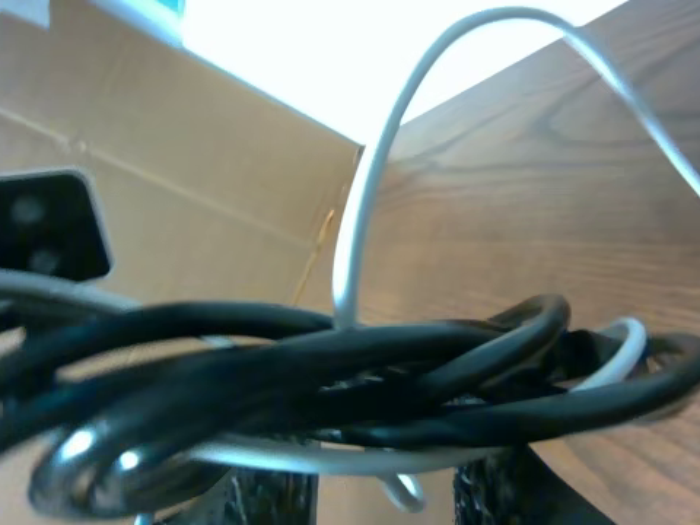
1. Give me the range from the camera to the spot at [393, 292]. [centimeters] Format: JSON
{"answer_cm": 53.7}
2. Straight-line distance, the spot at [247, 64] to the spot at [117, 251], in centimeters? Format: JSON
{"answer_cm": 37.2}
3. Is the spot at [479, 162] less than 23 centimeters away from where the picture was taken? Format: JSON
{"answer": false}
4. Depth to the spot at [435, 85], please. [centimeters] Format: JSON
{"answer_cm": 60.6}
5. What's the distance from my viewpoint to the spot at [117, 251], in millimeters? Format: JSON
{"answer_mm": 782}
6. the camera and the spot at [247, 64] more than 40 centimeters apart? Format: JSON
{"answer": true}
